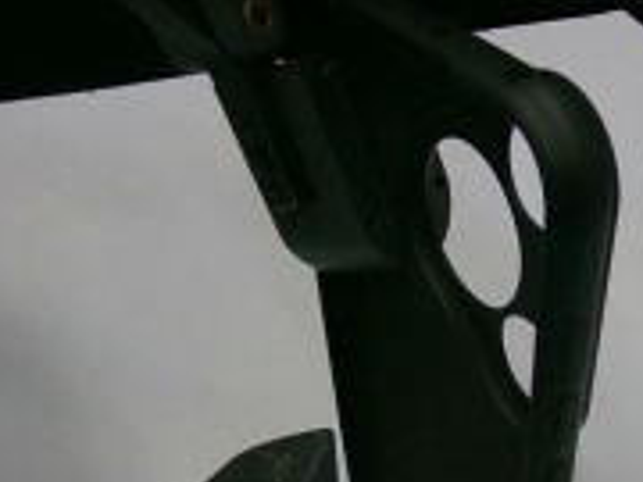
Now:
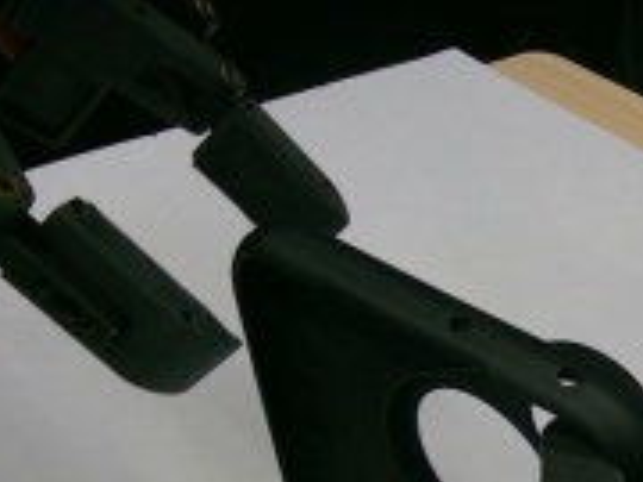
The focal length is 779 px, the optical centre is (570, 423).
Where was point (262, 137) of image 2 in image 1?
moved
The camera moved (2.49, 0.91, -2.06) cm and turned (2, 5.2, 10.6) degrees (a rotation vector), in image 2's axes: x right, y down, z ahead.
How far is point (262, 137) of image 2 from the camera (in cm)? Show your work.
Same point in image 1: it moved, so can't triangulate
Estimated depth ≈ 20.1 cm
